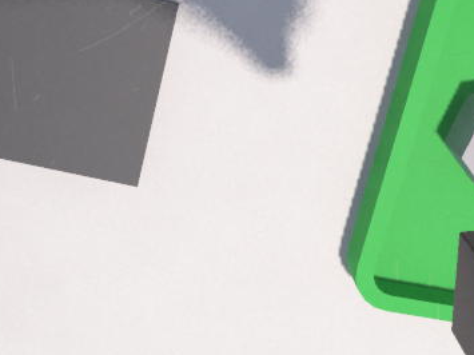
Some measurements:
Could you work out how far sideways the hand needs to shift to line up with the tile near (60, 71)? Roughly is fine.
40 millimeters to the left

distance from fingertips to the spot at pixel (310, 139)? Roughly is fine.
92 millimeters

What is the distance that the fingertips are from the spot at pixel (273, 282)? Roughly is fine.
102 millimeters

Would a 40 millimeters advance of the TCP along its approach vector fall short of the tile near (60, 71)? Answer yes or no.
Yes

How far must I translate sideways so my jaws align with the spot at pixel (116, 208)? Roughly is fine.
28 millimeters to the left

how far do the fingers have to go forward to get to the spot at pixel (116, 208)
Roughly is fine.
86 millimeters

